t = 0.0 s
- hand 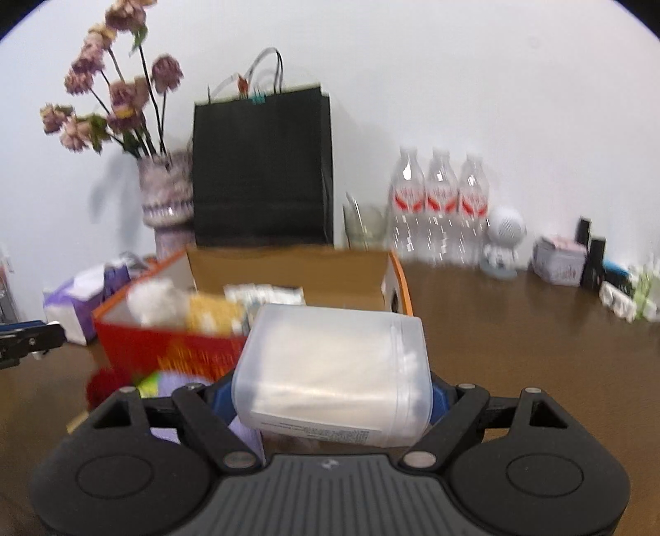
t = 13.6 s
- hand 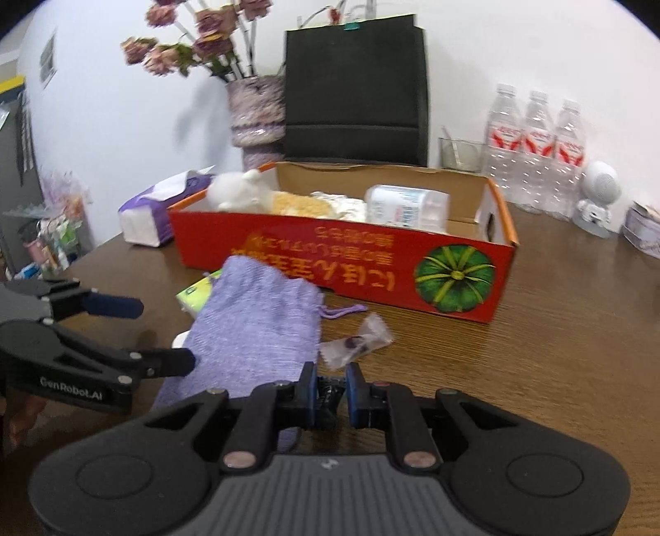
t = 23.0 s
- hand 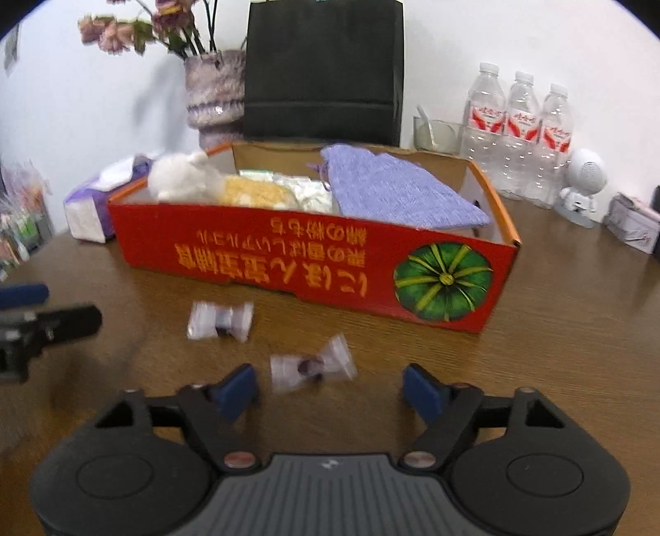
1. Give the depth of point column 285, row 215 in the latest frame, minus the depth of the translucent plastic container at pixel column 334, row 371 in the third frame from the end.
66 mm
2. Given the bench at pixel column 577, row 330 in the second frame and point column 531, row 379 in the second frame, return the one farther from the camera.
the bench at pixel column 577, row 330 in the second frame
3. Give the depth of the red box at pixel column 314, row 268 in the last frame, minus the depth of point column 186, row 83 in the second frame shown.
-454 mm
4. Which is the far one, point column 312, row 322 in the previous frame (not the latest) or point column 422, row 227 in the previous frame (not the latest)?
point column 422, row 227 in the previous frame (not the latest)
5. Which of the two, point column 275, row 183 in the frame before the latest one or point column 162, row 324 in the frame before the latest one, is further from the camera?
point column 275, row 183 in the frame before the latest one
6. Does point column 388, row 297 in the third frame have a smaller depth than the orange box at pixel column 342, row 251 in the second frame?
yep
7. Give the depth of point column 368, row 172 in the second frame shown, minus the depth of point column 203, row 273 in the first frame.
-65 mm
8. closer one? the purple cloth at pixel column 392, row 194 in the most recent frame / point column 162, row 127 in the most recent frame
the purple cloth at pixel column 392, row 194 in the most recent frame
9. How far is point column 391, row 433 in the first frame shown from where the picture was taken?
roughly 102 mm
